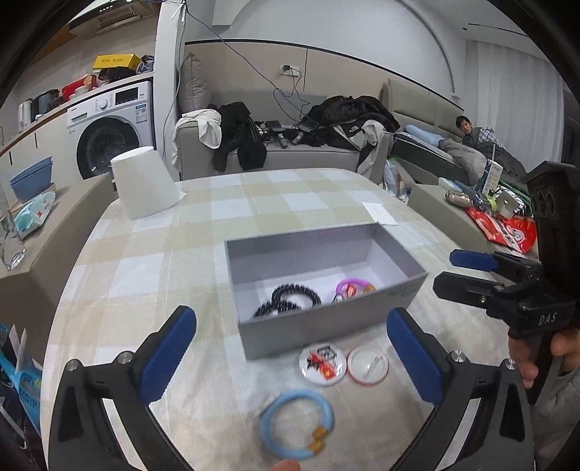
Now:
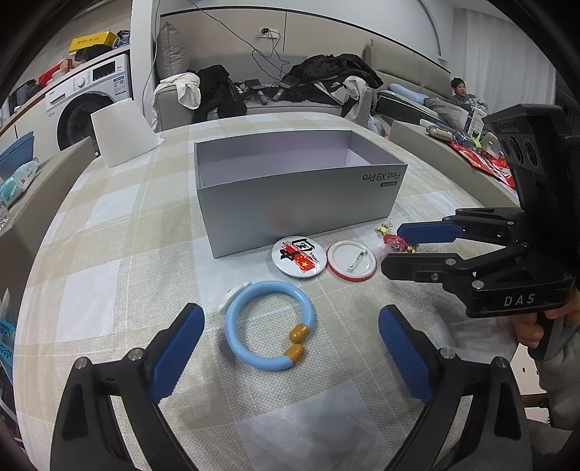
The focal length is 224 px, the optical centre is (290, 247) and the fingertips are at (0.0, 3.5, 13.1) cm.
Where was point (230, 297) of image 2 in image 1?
[265, 406]
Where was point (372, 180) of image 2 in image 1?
[395, 294]
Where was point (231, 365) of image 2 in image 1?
[265, 456]
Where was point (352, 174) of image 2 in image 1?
[377, 295]
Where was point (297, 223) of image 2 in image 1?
[323, 332]
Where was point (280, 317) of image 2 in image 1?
[305, 417]
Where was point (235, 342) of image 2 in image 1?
[269, 441]
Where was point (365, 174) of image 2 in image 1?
[389, 292]
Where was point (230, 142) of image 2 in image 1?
[260, 240]
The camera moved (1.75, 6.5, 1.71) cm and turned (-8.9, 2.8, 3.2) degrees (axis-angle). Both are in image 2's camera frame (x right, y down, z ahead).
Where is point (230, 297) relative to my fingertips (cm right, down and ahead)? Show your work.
Same point in image 1: (265, 406)
Lens distortion: too large to triangulate
Depth ~ 13.8 cm
Right of the camera ~ -3.9 cm
Down from the camera ~ 3.2 cm
From the fingertips = (right, down, depth) - fingertips = (-3.9, 3.2, 13.8) - (0.0, 3.5, 13.1) = (-3.9, -0.3, 0.7) cm
Would closing now pinch that exact spot? maybe
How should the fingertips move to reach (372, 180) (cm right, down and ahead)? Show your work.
Same point in image 1: (395, 294)
Lens distortion: too large to triangulate
Depth ~ 17.5 cm
Right of the camera ~ 7.0 cm
Down from the camera ~ -5.7 cm
From the fingertips = (right, down, depth) - fingertips = (7.0, -5.7, 17.5) - (0.0, 3.5, 13.1) = (7.0, -9.2, 4.4) cm
Would closing now pinch that exact spot? no
